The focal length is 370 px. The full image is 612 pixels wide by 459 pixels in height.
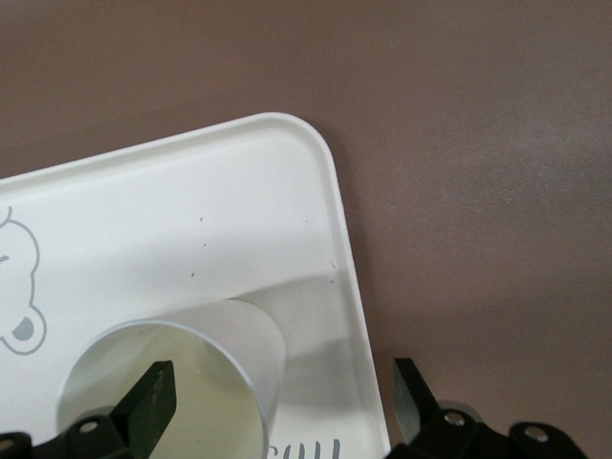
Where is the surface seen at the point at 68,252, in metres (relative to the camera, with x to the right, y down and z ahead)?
(-0.142, 0.013, 0.217)

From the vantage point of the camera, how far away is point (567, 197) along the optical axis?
183 millimetres

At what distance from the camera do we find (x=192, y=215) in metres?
0.206

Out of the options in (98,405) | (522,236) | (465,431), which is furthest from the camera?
(522,236)

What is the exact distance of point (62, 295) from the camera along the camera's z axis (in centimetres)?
21.8

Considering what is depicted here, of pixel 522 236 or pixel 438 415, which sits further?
pixel 522 236

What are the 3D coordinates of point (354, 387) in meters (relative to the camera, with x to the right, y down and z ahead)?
(0.024, 0.083, 0.196)

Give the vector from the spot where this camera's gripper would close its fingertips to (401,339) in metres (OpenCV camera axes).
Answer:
(0.060, -0.002, 0.032)

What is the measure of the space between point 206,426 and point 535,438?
5.73 inches

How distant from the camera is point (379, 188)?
0.641 feet

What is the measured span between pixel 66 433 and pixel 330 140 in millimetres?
163

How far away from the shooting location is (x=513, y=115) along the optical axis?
186mm

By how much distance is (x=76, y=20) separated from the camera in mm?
215

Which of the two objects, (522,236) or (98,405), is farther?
(522,236)

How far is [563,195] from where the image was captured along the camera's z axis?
0.602 ft

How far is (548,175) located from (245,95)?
164mm

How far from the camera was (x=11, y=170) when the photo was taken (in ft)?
0.732

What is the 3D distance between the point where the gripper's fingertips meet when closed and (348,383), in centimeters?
5.0

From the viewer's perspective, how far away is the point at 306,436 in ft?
0.653

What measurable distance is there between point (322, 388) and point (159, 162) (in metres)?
0.154

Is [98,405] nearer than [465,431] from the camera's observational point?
No

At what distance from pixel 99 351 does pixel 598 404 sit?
0.766ft

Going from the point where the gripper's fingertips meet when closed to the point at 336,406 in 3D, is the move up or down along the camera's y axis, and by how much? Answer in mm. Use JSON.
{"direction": "down", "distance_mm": 34}

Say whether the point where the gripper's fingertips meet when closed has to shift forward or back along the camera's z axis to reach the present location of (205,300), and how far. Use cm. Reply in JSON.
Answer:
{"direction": "forward", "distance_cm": 4.2}

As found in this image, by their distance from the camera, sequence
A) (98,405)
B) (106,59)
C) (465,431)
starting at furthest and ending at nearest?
(106,59) → (98,405) → (465,431)

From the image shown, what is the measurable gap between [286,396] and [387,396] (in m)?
0.054

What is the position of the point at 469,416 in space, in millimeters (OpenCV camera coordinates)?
(46, 52, 103)
